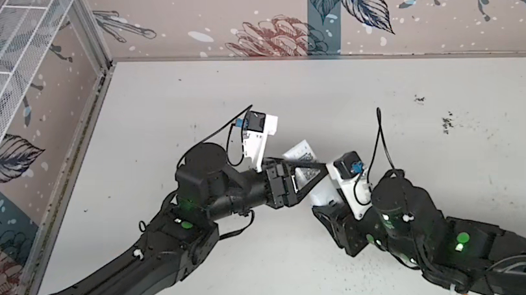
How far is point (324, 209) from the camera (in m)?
0.72
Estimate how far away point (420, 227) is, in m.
0.58
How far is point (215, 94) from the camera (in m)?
1.20
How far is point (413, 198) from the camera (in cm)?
57.6
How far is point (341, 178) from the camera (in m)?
0.68
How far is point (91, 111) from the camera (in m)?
1.22
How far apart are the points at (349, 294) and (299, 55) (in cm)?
65.8
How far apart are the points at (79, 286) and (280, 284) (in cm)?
45.2
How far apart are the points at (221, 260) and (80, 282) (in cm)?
42.8
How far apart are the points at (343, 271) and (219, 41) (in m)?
0.68
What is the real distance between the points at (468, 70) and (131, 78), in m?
0.89
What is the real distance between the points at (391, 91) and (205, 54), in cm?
51.4
